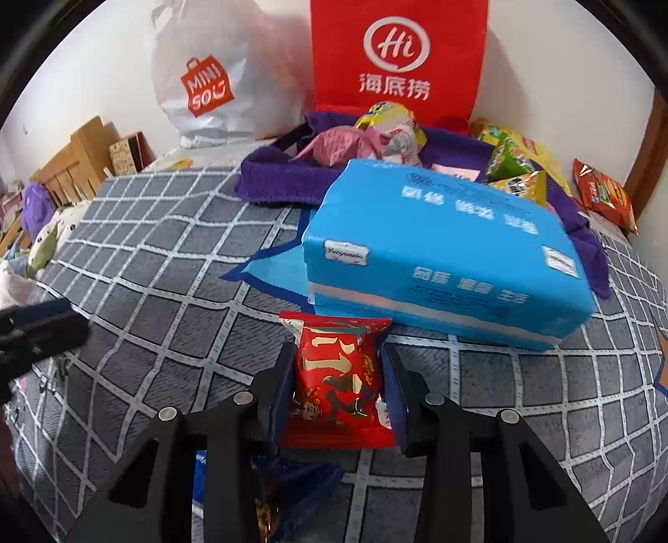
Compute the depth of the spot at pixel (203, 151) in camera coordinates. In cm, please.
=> 32.6 cm
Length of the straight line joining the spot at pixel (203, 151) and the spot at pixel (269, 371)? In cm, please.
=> 38.6 cm
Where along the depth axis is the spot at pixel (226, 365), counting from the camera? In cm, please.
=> 12.0 cm
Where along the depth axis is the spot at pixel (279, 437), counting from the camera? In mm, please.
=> 70 mm
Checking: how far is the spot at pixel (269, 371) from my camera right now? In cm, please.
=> 9.2 cm
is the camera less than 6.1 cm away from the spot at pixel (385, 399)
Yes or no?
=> no
